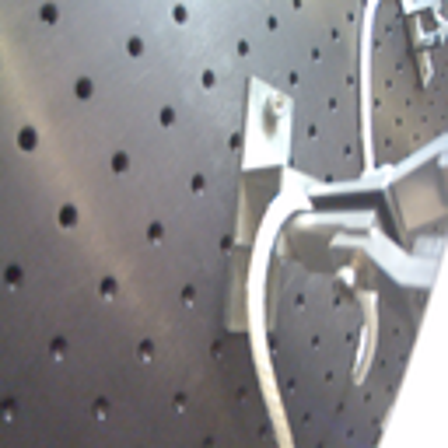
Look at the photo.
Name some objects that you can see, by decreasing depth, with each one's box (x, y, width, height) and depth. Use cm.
metal mounting bracket: [402, 0, 39, 88]; 28.3 cm
metal mounting bracket: [224, 77, 77, 255]; 15.1 cm

